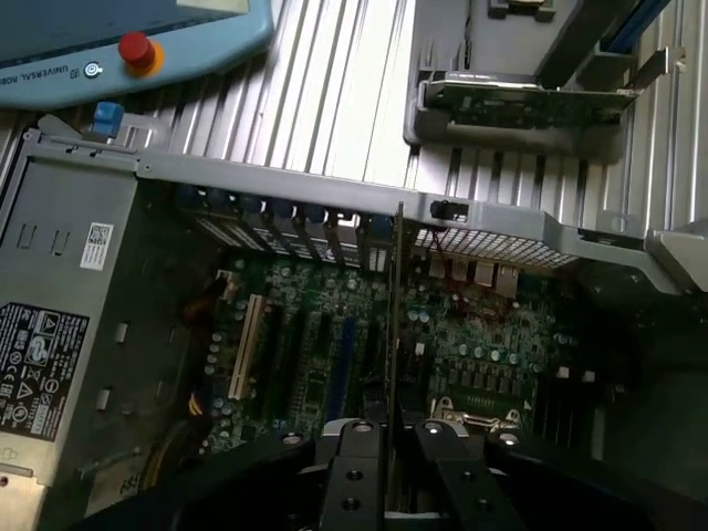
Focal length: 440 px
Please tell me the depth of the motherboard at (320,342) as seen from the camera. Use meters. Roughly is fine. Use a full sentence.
The distance from the camera to the motherboard at (320,342) is 0.37 m.
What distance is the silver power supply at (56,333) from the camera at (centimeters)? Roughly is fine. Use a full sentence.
The camera is separated from the silver power supply at (56,333) by 23 cm.
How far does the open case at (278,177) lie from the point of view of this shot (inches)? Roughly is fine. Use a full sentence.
The camera sees the open case at (278,177) at a depth of 9 in.
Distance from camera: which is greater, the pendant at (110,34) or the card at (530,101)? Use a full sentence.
Measured from the camera, the farther of the pendant at (110,34) and the card at (530,101) is the pendant.
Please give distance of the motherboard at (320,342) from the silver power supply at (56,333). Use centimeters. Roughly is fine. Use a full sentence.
From the motherboard at (320,342) to the silver power supply at (56,333) it is 19 cm.
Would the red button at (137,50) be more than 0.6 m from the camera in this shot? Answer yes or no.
No
